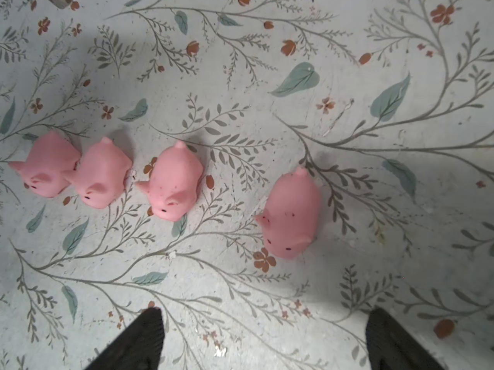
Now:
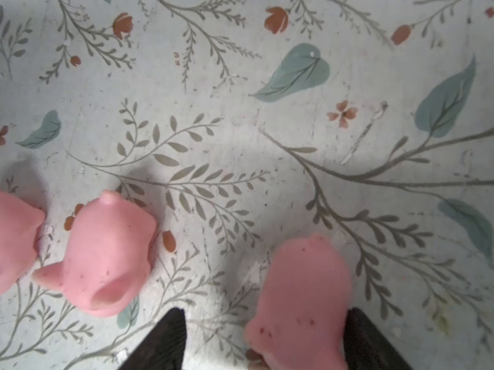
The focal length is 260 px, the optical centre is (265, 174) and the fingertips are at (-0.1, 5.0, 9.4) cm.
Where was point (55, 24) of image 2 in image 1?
[150, 46]
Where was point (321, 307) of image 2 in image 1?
[299, 207]
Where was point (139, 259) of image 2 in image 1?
[192, 185]
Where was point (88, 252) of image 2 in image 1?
[165, 174]
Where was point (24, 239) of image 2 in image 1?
[120, 174]
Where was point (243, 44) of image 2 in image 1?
[266, 61]
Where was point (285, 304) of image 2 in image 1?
[278, 204]
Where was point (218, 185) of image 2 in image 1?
[244, 147]
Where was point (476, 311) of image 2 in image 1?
[403, 230]
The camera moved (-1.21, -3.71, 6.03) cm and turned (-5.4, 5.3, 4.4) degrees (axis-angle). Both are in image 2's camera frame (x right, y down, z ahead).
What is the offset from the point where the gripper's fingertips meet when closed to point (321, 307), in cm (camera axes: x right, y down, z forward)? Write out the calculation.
Match in image 1: (299, 207)
Lens distortion: small
Corrected for the turn = (299, 207) rotated by (5.4, -5.3, -4.4) degrees = (276, 180)
Parallax in y = 180 - 307 = -127 px
Pixels from centre = 180 - 174 = 6 px
Depth = (focal length · move down - pixels from centre · move ahead) / parallax = (260 · (-3.71) - 6 · 6.03) / (-127) = (-964.6 - 36.18) / (-127) = -1000.78 / (-127) = 7.9 cm
Right of the camera ≈ 1.7 cm
Down from the camera ≈ 3.8 cm
Offset = (right, down, depth) - fingertips = (1.7, 3.8, 7.9) - (-0.1, 5.0, 9.4) = (1.8, -1.2, -1.5) cm
Between the fingers? no
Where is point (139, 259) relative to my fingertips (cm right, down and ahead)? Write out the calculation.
Match in image 1: (192, 185)
Lens distortion: small
Corrected for the turn = (192, 185) rotated by (5.4, -5.3, -4.4) degrees = (165, 167)
Parallax in y = 167 - 259 = -92 px
Pixels from centre = 167 - 174 = -7 px
Depth = (focal length · move down - pixels from centre · move ahead) / parallax = (260 · (-3.71) - (-7) · 6.03) / (-92) = (-964.6 - (-42.21)) / (-92) = -922.39 / (-92) = 10.0 cm
Right of the camera ≈ -4.8 cm
Down from the camera ≈ 3.1 cm
Offset = (right, down, depth) - fingertips = (-4.8, 3.1, 10.0) - (-0.1, 5.0, 9.4) = (-4.7, -1.9, 0.6) cm
Between the fingers? maybe
